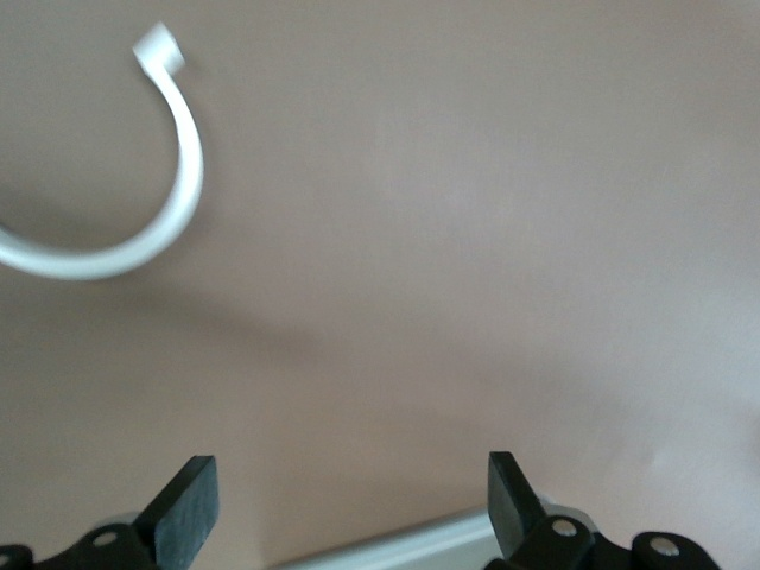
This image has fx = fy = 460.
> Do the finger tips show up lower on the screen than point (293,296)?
yes
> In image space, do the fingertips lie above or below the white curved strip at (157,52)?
below
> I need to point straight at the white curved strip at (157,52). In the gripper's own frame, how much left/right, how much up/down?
left by 5.2 in, then up by 7.9 in
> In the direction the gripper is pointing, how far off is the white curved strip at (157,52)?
5.5 in
